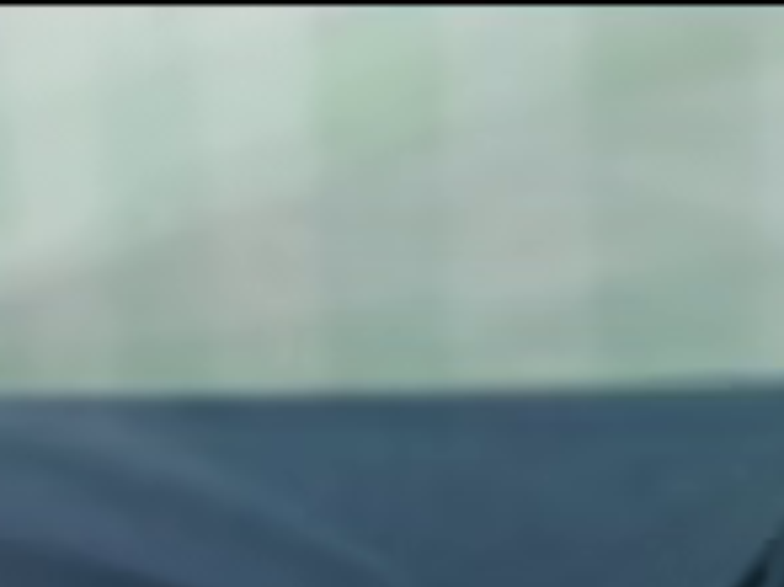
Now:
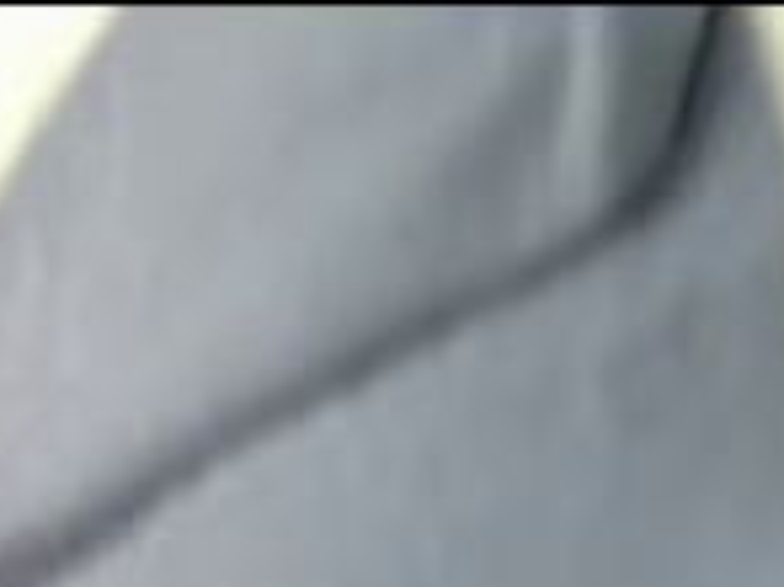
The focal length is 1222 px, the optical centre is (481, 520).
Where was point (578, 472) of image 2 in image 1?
out of view
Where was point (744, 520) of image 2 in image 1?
out of view
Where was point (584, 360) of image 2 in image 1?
out of view
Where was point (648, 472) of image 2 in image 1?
out of view
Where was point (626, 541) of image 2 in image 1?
out of view
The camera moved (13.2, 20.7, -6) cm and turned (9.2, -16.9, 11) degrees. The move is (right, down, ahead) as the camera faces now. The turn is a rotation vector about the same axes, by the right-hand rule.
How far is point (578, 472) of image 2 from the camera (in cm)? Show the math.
In image 1: out of view, so can't triangulate
Estimated depth ≈ 32.7 cm
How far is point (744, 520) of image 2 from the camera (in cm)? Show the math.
In image 1: out of view, so can't triangulate
Estimated depth ≈ 29.3 cm
